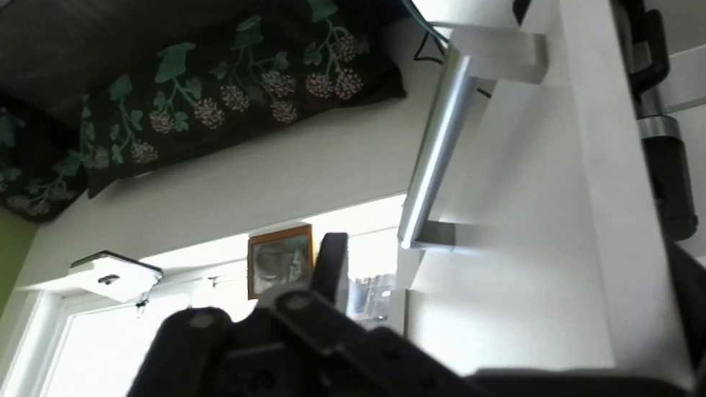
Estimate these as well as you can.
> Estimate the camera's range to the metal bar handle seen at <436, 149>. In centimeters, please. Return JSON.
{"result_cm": 25.1}
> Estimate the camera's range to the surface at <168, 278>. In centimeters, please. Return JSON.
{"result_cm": 153.9}
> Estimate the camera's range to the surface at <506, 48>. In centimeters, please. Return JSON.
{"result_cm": 19.6}
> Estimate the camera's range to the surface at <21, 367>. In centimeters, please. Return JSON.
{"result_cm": 167.6}
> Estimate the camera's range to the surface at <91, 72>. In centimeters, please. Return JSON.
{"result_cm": 161.8}
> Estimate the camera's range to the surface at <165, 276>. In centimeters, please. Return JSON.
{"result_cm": 154.5}
